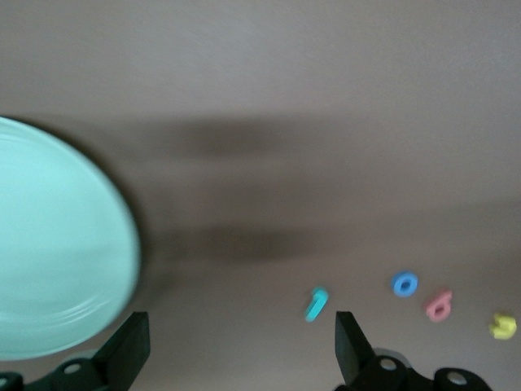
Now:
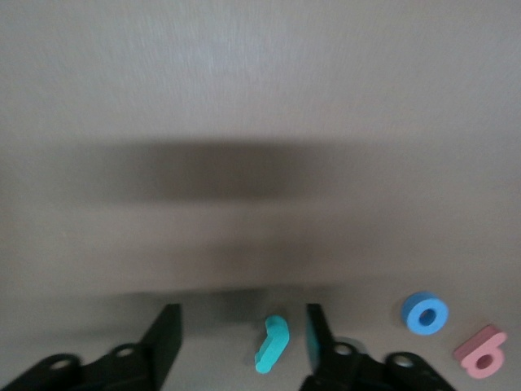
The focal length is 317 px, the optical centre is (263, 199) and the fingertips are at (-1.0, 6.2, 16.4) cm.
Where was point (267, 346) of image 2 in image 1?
[313, 305]
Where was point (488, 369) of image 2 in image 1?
[442, 316]
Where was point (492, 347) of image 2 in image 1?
[444, 301]
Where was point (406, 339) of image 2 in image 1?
[394, 299]
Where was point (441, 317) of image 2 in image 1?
[414, 284]
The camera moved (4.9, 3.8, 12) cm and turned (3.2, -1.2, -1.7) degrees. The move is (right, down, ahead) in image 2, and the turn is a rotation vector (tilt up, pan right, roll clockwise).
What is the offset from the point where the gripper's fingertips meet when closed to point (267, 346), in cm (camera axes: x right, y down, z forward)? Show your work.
Match in image 1: (313, 305)
Lens distortion: small
Without the rotation = (313, 305) rotated by (-3.2, 1.2, 1.7) degrees = (317, 327)
Parallax in x = 317 - 267 = 50 px
Pixels from centre = 317 - 263 = 54 px
Depth = (focal length * move right - pixels from centre * move ahead) / parallax = (317 * 4.9 - 54 * 12) / 50 = (1553.3 - 648) / 50 = 905.3 / 50 = 18.1 cm
Right of the camera = (x - centre x) * depth / focal length = (267 - 263) * 18.1 / 317 = 0.2 cm
Down from the camera = (y - centre y) * depth / focal length = (346 - 199) * 18.1 / 317 = 8.4 cm
From the fingertips = (right, down, depth) - fingertips = (0.2, 8.4, 18.1) - (-1.0, 6.2, 16.4) = (1.2, 2.2, 1.7) cm
Would closing now pinch that exact spot? no
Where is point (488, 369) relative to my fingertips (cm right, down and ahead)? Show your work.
Match in image 1: (442, 316)
Lens distortion: small
Without the rotation = (442, 316) rotated by (-3.2, 1.2, 1.7) degrees = (451, 344)
Parallax in x = 451 - 488 = -37 px
Pixels from centre = 451 - 263 = 188 px
Depth = (focal length * move right - pixels from centre * move ahead) / parallax = (317 * 4.9 - 188 * 12) / (-37) = (1553.3 - 2256) / (-37) = -702.7 / (-37) = 19.0 cm
Right of the camera ~ 13.7 cm
Down from the camera ~ 10.3 cm
From the fingertips = (right, down, depth) - fingertips = (13.7, 10.3, 19.0) - (-1.0, 6.2, 16.4) = (14.7, 4.1, 2.6) cm
Would closing now pinch that exact spot? no
